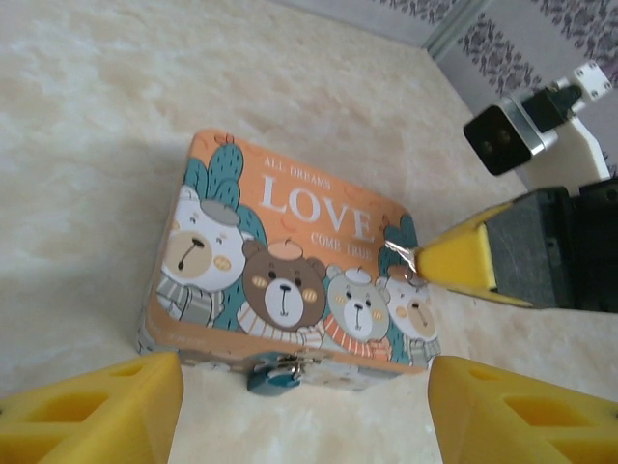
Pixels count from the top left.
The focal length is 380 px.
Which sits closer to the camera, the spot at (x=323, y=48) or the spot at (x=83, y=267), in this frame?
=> The spot at (x=83, y=267)
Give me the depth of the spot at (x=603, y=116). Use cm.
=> 61.2 cm
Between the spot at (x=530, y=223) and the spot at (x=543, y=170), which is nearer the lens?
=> The spot at (x=530, y=223)
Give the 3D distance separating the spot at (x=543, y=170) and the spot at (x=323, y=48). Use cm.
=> 40.5 cm
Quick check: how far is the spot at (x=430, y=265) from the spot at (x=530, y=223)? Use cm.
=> 5.5 cm
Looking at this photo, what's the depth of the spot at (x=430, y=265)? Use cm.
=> 20.6 cm
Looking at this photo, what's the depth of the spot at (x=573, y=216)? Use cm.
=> 20.3 cm
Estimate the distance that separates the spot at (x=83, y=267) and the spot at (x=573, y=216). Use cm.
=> 28.1 cm
